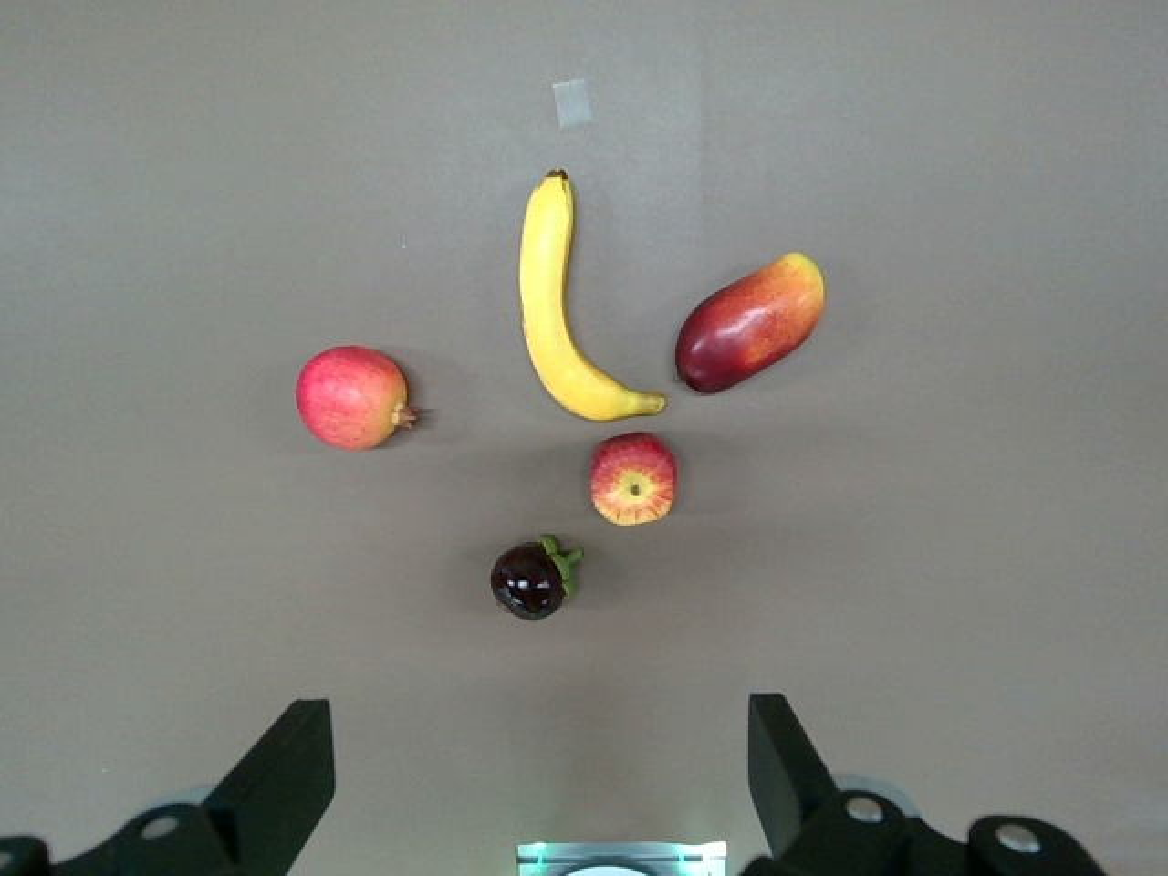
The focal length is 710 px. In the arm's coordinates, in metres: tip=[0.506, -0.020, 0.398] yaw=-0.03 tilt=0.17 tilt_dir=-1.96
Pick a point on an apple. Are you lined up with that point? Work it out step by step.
Apple: pixel (630, 479)
Going straight down, the gripper lands at: (606, 403)
Offset right in the picture: about 0.018 m
Offset up in the picture: about -0.049 m
Picture right, in the arm's axes = (cos(yaw), sin(yaw)) = (cos(-0.03), sin(-0.03)) = (1.000, -0.030)
Picture up, in the arm's axes = (-sin(yaw), cos(yaw)) = (0.030, 1.000)
Move = offset right * picture right + offset up * picture up = 0.018 * (1.000, -0.030) + (-0.049) * (0.030, 1.000) = (0.017, -0.050) m
Target = tip + move = (0.506, -0.020) + (0.017, -0.050) = (0.523, -0.070) m
Distance to move = sqrt(0.017^2 + (-0.050)^2) = 0.053 m
Lined up (within 0.02 m)? 0.053 >= 0.02, so no
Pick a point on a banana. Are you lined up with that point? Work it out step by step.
Banana: pixel (548, 302)
Going straight down, the gripper lands at: (606, 403)
Offset right in the picture: about -0.039 m
Offset up in the picture: about 0.075 m
Picture right, in the arm's axes = (cos(yaw), sin(yaw)) = (cos(-0.03), sin(-0.03)) = (1.000, -0.030)
Picture up, in the arm's axes = (-sin(yaw), cos(yaw)) = (0.030, 1.000)
Move = offset right * picture right + offset up * picture up = -0.039 * (1.000, -0.030) + 0.075 * (0.030, 1.000) = (-0.037, 0.076) m
Target = tip + move = (0.506, -0.020) + (-0.037, 0.076) = (0.469, 0.056) m
Distance to move = sqrt((-0.037)^2 + 0.076^2) = 0.085 m
Lined up (within 0.02 m)? 0.085 >= 0.02, so no
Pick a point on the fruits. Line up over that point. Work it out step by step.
Fruits: pixel (528, 583)
Going straight down, the gripper lands at: (606, 403)
Offset right in the picture: about -0.060 m
Offset up in the picture: about -0.134 m
Picture right, in the arm's axes = (cos(yaw), sin(yaw)) = (cos(-0.03), sin(-0.03)) = (1.000, -0.030)
Picture up, in the arm's axes = (-sin(yaw), cos(yaw)) = (0.030, 1.000)
Move = offset right * picture right + offset up * picture up = -0.060 * (1.000, -0.030) + (-0.134) * (0.030, 1.000) = (-0.064, -0.132) m
Target = tip + move = (0.506, -0.020) + (-0.064, -0.132) = (0.442, -0.152) m
Distance to move = sqrt((-0.064)^2 + (-0.132)^2) = 0.147 m
Lined up before moving (within 0.02 m)? 0.147 >= 0.02, so no
